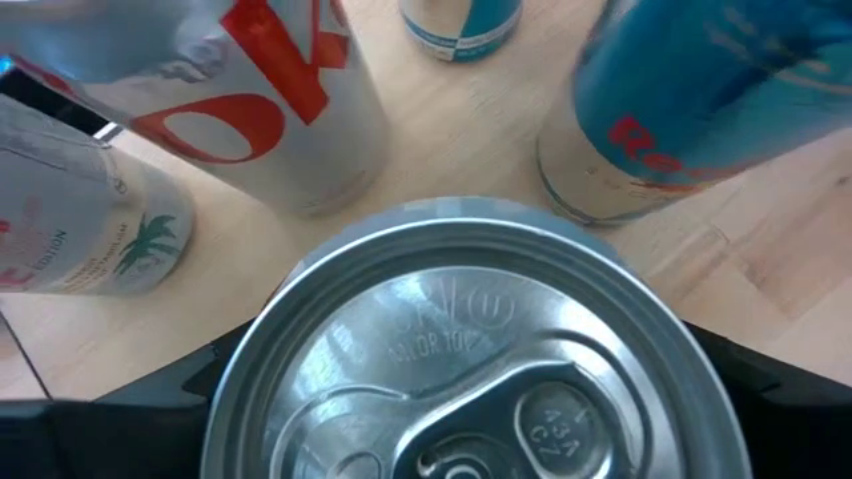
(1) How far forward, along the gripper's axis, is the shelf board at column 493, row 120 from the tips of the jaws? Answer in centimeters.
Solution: 9.2
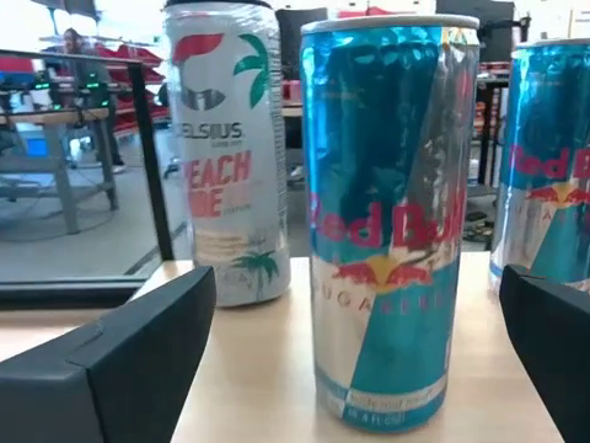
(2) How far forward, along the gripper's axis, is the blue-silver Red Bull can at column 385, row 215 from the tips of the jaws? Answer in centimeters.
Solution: 1.0
